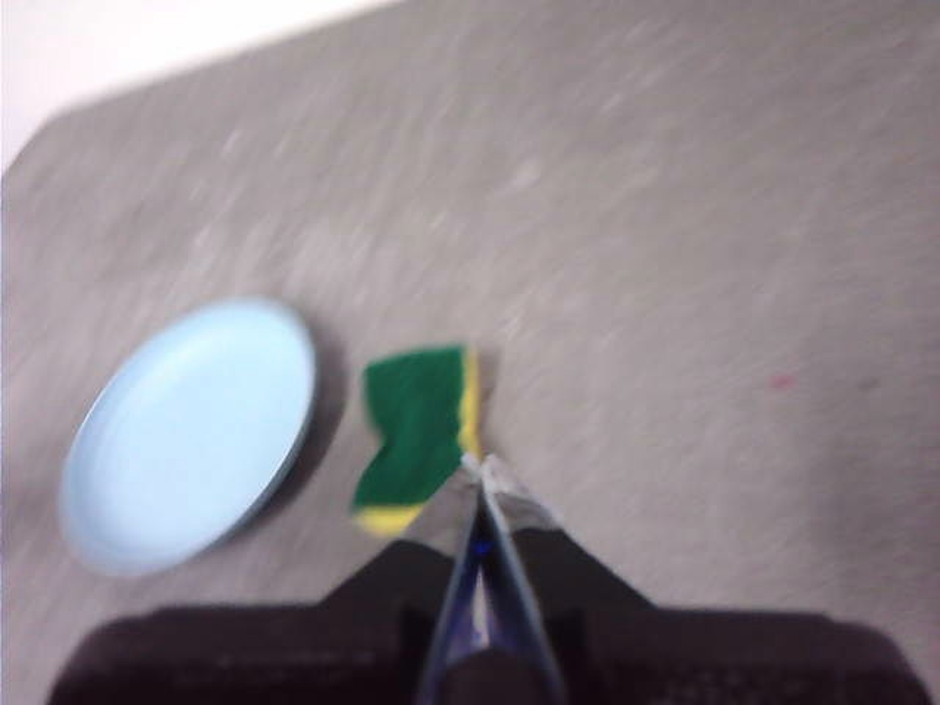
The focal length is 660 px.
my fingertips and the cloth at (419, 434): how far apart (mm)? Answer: 227
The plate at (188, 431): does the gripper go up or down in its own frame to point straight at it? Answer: down
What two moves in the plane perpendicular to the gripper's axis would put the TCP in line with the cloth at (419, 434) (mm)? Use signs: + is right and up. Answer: -33, -99
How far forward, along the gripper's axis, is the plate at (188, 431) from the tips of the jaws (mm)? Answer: 300
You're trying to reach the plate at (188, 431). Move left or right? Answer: left
